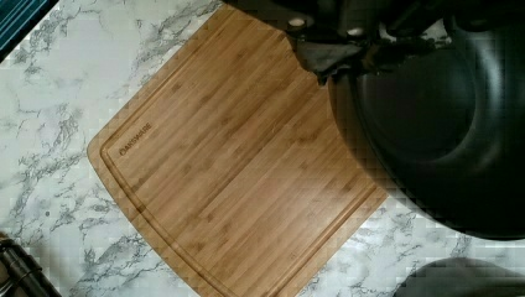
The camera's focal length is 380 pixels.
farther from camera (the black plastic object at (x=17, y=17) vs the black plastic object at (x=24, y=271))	black plastic object at (x=17, y=17)
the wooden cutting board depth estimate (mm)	441
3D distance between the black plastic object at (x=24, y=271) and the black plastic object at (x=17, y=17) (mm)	342
